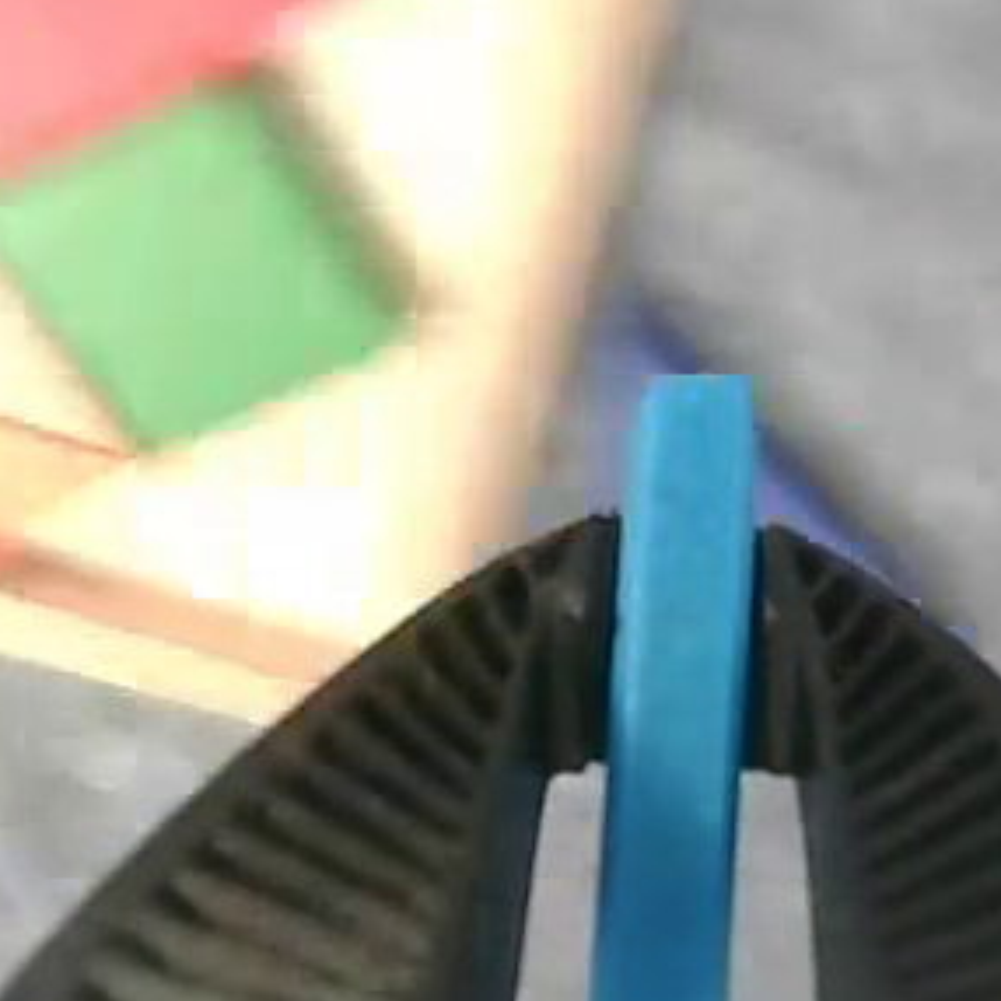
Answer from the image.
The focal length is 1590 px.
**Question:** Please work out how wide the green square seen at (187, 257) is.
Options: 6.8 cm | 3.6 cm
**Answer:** 3.6 cm

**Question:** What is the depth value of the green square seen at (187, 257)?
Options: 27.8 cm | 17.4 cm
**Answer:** 17.4 cm

